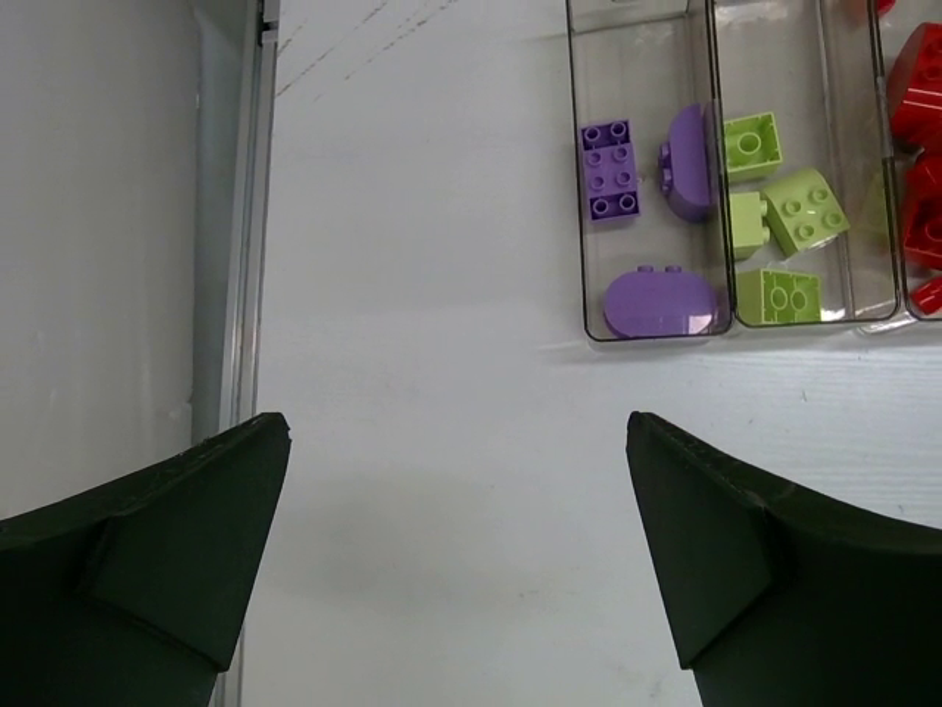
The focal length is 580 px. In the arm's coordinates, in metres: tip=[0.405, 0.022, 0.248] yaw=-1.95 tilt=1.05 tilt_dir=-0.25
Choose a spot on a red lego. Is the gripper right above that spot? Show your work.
Red lego: at (914, 89)
Where the gripper would land: (545, 437)
Gap right in the picture ~ 0.208 m
Gap up in the picture ~ 0.183 m
Picture right, in the arm's axes = (cos(yaw), sin(yaw)) = (cos(-1.95), sin(-1.95)) = (-0.370, -0.929)
Picture up, in the arm's axes = (-sin(yaw), cos(yaw)) = (0.929, -0.370)
Move = gap right * picture right + gap up * picture up = 0.208 * (-0.370, -0.929) + 0.183 * (0.929, -0.370) = (0.093, -0.261) m
Goal = tip + move = (0.405, 0.022) + (0.093, -0.261) = (0.498, -0.239) m
Length of the move = sqrt(0.093**2 + (-0.261)**2) = 0.277 m
Lined up (within 0.02 m)? 0.277 >= 0.02, so no
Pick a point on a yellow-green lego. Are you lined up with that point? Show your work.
Yellow-green lego: at (805, 217)
Where the gripper would land: (545, 437)
Gap right in the picture ~ 0.156 m
Gap up in the picture ~ 0.124 m
Picture right, in the arm's axes = (cos(yaw), sin(yaw)) = (cos(-1.95), sin(-1.95)) = (-0.370, -0.929)
Picture up, in the arm's axes = (-sin(yaw), cos(yaw)) = (0.929, -0.370)
Move = gap right * picture right + gap up * picture up = 0.156 * (-0.370, -0.929) + 0.124 * (0.929, -0.370) = (0.057, -0.191) m
Goal = tip + move = (0.405, 0.022) + (0.057, -0.191) = (0.462, -0.169) m
Length of the move = sqrt(0.057**2 + (-0.191)**2) = 0.199 m
Lined up (within 0.02 m)? 0.199 >= 0.02, so no
